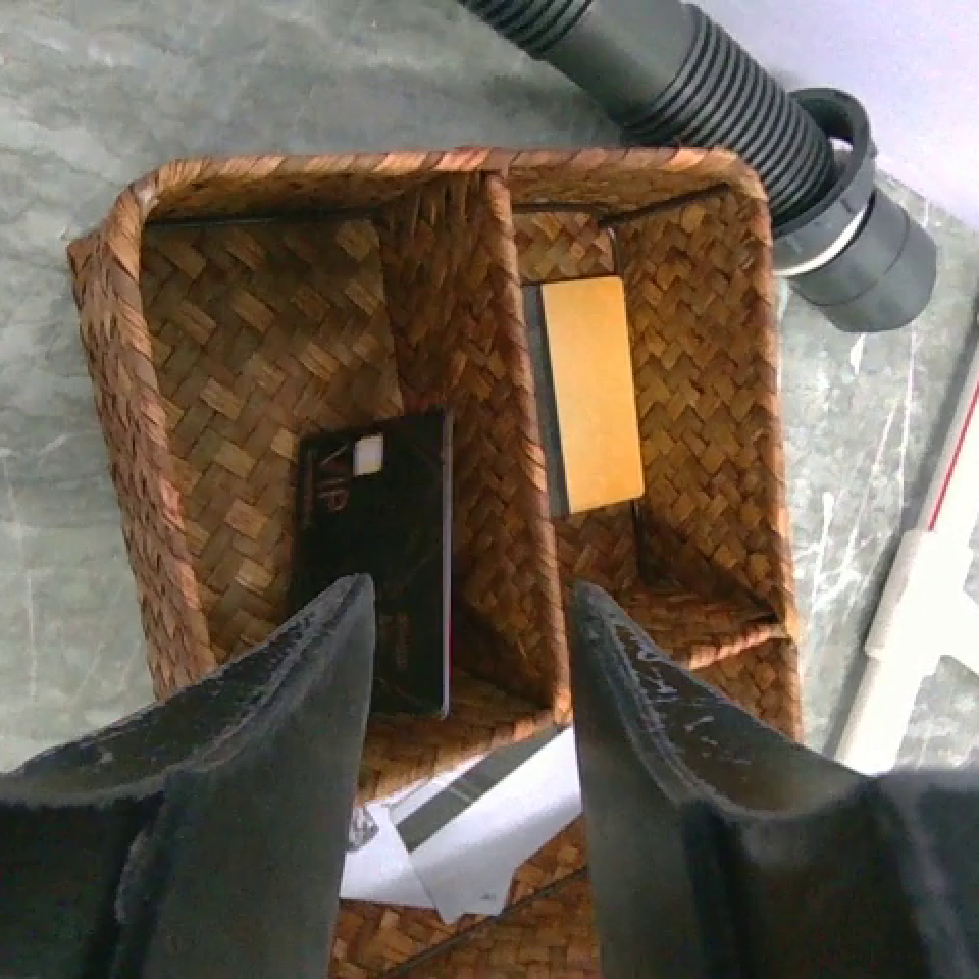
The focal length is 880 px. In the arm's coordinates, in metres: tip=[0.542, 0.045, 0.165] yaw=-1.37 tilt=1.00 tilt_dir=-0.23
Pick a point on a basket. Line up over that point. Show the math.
Basket: pixel (135, 408)
Spot straight below the gripper: (233, 540)
Gap right in the picture ≈ -0.040 m
Gap up in the picture ≈ 0.035 m
Picture right, in the arm's axes = (cos(yaw), sin(yaw)) = (cos(-1.37), sin(-1.37)) = (0.199, -0.980)
Picture up, in the arm's axes = (-sin(yaw), cos(yaw)) = (0.980, 0.199)
Move = gap right · picture right + gap up · picture up = -0.040 · (0.199, -0.980) + 0.035 · (0.980, 0.199) = (0.026, 0.046) m
New position = tip + move = (0.542, 0.045) + (0.026, 0.046) = (0.568, 0.091) m
Distance to move = √(0.026² + 0.046²) = 0.053 m
Already lined up (within 0.02 m)? 0.053 ≥ 0.02, so no
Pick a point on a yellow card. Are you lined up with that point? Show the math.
Yellow card: pixel (592, 392)
Spot straight below the gripper: (233, 540)
Gap right in the picture ≈ 0.131 m
Gap up in the picture ≈ 0.053 m
Picture right, in the arm's axes = (cos(yaw), sin(yaw)) = (cos(-1.37), sin(-1.37)) = (0.199, -0.980)
Picture up, in the arm's axes = (-sin(yaw), cos(yaw)) = (0.980, 0.199)
Move = gap right · picture right + gap up · picture up = 0.131 · (0.199, -0.980) + 0.053 · (0.980, 0.199) = (0.078, -0.118) m
New position = tip + move = (0.542, 0.045) + (0.078, -0.118) = (0.620, -0.073) m
Distance to move = √(0.078² + (-0.118)²) = 0.141 m
Lined up (within 0.02 m)? 0.141 ≥ 0.02, so no
